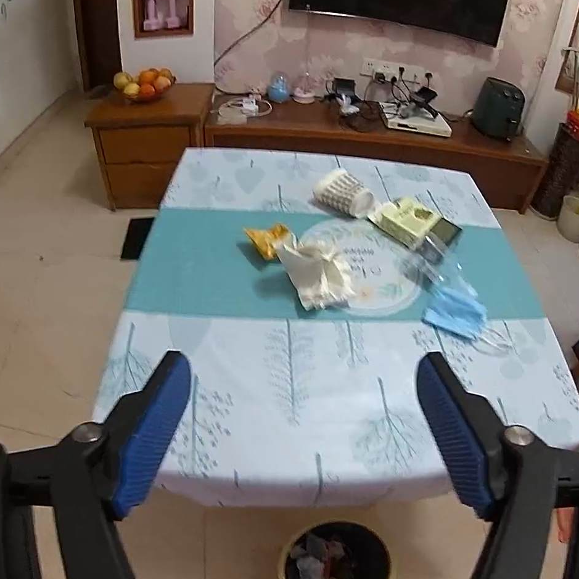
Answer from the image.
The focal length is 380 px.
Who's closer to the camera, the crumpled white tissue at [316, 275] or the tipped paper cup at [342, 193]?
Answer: The crumpled white tissue is in front.
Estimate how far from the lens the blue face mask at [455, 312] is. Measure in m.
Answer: It's roughly 0.51 meters from the lens.
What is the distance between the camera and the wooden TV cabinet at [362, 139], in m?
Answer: Its depth is about 1.60 meters.
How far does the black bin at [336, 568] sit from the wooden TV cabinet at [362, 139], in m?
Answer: Straight line: 1.58 meters.
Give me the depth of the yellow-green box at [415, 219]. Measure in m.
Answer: Approximately 0.64 meters.
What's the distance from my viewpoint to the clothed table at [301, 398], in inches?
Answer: I'd estimate 17 inches.
